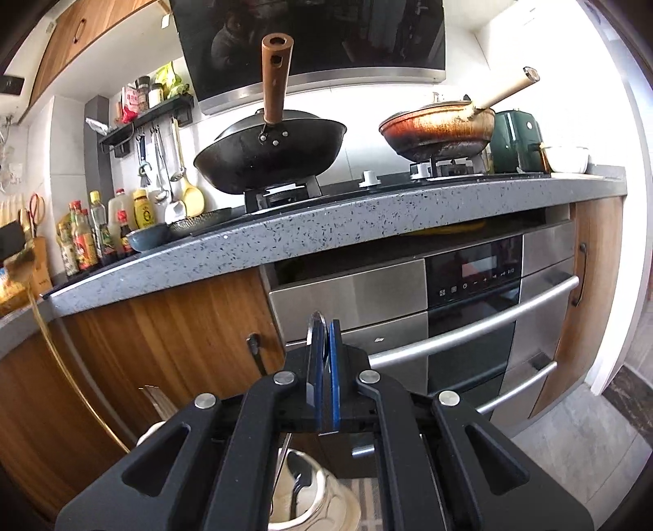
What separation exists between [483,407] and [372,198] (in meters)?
0.434

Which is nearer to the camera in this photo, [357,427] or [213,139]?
[357,427]

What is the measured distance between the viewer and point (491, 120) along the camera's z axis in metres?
0.417

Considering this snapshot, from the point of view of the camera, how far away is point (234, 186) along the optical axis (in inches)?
18.56

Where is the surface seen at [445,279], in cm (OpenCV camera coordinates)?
(16.7, 1.5, 31.4)

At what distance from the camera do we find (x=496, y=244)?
1.010 feet

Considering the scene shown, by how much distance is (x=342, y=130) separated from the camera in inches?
19.15

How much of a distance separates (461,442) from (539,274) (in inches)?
17.86

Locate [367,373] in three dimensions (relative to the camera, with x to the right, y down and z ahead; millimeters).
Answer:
(15, 36, 80)

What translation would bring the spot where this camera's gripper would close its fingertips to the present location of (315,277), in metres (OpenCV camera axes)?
(-0.011, -0.024, 0.183)

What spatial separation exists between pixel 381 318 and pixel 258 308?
161 millimetres

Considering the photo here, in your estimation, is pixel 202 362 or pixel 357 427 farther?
pixel 202 362

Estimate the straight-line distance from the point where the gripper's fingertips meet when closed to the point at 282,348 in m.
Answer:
0.218

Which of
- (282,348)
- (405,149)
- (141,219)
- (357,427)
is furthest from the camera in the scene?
(141,219)

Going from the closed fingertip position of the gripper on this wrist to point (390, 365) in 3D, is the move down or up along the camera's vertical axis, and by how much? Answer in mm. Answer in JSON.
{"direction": "down", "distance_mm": 85}

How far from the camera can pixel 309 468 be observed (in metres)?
0.150

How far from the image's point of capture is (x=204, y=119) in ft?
2.332

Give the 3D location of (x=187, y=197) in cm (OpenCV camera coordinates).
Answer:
(-47.0, -24.4, 75.7)

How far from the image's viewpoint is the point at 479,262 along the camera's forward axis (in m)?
0.312

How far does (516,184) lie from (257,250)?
347 millimetres

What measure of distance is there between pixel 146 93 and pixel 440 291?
1.046 meters

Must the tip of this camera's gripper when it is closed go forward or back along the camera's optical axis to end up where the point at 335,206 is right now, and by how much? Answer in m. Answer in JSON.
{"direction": "forward", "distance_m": 0.122}

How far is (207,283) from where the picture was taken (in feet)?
0.958

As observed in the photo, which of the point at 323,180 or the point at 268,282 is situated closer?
the point at 268,282

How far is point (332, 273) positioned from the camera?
0.313 metres

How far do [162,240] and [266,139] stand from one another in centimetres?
40.0

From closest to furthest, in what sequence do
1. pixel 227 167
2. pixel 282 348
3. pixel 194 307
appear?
1. pixel 194 307
2. pixel 282 348
3. pixel 227 167
